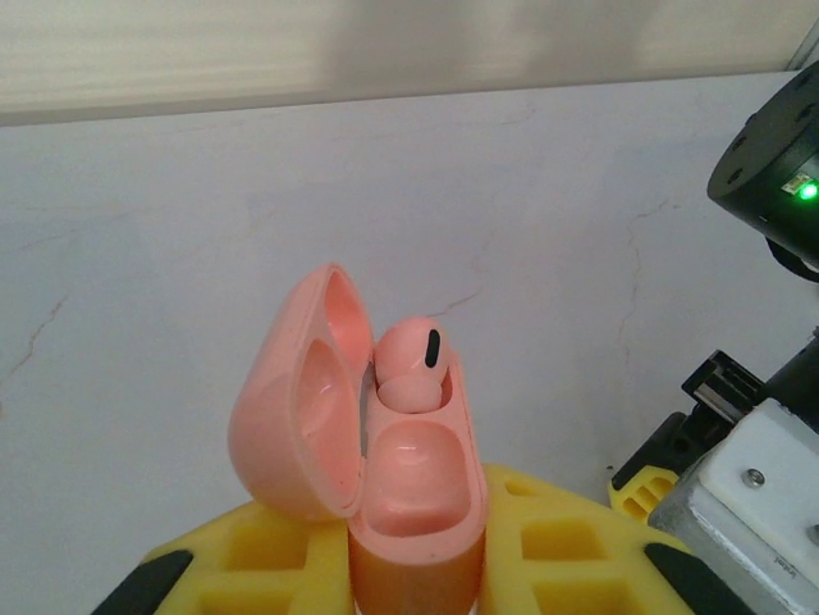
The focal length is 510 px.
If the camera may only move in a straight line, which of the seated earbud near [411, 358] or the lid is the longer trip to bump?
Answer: the seated earbud
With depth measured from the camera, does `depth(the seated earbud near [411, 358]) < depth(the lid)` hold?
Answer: no
